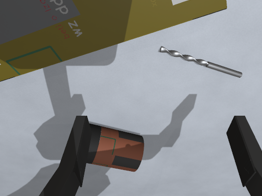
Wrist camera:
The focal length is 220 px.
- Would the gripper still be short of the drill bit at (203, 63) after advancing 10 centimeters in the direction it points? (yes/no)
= no
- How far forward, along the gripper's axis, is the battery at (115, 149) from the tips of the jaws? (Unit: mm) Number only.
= 19
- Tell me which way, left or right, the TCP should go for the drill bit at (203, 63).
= right
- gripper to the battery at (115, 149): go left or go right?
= left
